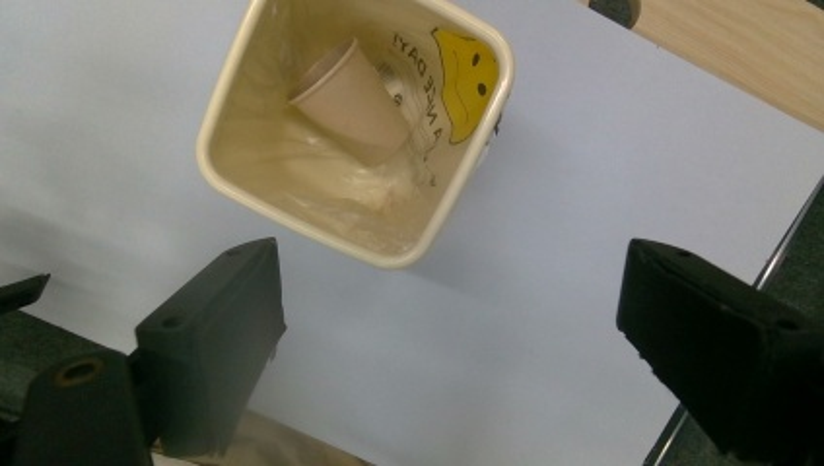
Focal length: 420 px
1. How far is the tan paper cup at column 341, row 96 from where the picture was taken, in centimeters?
Roughly 31.3 cm.
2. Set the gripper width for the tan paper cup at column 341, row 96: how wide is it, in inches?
Roughly 2.3 in.
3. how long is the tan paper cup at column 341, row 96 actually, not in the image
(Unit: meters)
Roughly 0.103 m.
